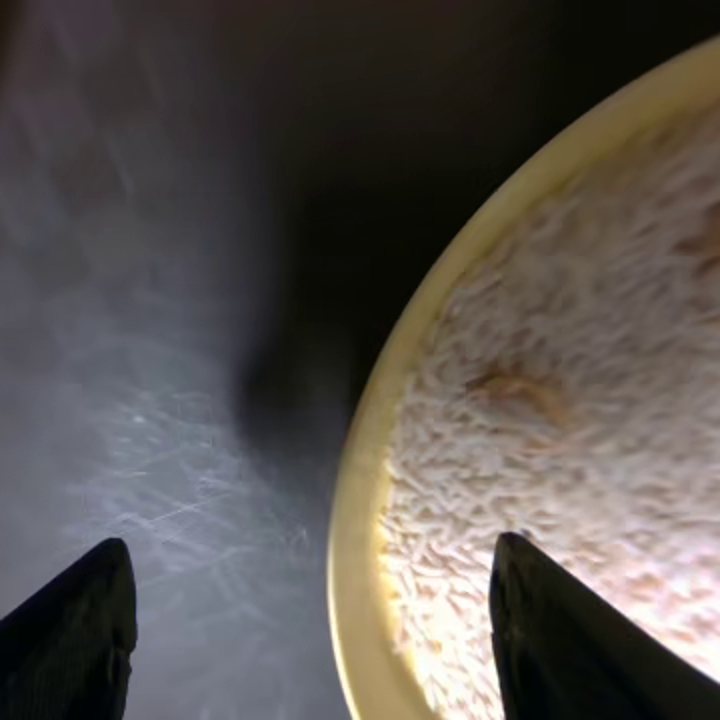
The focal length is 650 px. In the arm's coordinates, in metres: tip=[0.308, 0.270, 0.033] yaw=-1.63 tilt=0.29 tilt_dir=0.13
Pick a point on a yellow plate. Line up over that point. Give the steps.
Yellow plate: pixel (713, 69)
Spot straight below the gripper: (312, 489)
Error right in the picture ≈ 0.068 m
Error up in the picture ≈ 0.082 m
Picture right, in the arm's axes = (cos(yaw), sin(yaw)) = (cos(-1.63), sin(-1.63)) = (-0.059, -0.998)
Picture up, in the arm's axes = (-sin(yaw), cos(yaw)) = (0.998, -0.059)
Move = error right * picture right + error up * picture up = 0.068 * (-0.059, -0.998) + 0.082 * (0.998, -0.059) = (0.078, -0.073) m
Target = tip + move = (0.308, 0.270) + (0.078, -0.073) = (0.386, 0.197) m
Length of the move = sqrt(0.078^2 + (-0.073)^2) = 0.107 m
Lined up already (within 0.02 m)? 0.107 >= 0.02, so no
